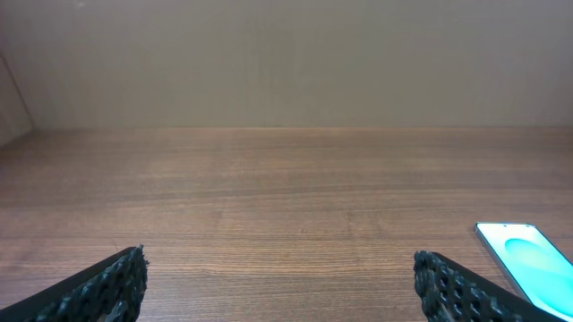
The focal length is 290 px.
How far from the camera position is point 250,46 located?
55.8 centimetres

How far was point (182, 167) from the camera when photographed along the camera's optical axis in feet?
1.619

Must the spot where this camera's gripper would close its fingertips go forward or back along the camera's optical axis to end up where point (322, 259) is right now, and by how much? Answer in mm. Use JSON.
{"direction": "forward", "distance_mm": 222}

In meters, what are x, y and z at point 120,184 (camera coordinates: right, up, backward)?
(-0.260, -0.035, -0.451)

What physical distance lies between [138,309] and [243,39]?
54.1 centimetres

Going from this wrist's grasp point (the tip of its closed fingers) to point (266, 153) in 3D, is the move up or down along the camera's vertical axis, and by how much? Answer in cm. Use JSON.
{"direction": "up", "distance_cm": 5.0}

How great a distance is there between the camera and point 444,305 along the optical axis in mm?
83

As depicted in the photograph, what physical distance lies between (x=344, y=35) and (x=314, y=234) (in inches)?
15.35

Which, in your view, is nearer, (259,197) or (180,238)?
(180,238)

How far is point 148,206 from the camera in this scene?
1.320 feet

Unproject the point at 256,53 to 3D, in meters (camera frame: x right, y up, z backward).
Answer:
(-0.059, 0.212, -0.565)

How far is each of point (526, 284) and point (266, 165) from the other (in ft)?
1.193

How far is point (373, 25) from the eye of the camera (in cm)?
53.8

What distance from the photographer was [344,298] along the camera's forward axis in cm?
27.5

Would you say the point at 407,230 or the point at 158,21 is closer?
the point at 407,230

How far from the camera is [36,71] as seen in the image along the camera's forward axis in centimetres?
58.9

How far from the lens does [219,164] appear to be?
1.655ft

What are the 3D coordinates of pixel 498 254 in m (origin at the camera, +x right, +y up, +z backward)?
(0.229, -0.100, -0.312)

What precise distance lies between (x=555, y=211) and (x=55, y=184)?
28.59 inches

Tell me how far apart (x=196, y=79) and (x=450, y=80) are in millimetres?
519

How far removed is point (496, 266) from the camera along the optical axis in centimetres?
30.7

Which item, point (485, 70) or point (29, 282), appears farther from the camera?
point (485, 70)

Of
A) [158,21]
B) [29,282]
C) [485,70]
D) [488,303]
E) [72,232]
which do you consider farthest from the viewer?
[485,70]

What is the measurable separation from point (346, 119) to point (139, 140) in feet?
1.431

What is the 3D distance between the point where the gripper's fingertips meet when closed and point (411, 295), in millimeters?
239

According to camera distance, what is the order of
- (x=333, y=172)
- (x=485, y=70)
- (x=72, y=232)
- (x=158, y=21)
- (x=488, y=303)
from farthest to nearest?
(x=485, y=70)
(x=158, y=21)
(x=333, y=172)
(x=72, y=232)
(x=488, y=303)

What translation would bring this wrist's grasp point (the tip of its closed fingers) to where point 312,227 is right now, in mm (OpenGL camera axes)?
(33, -48, -266)
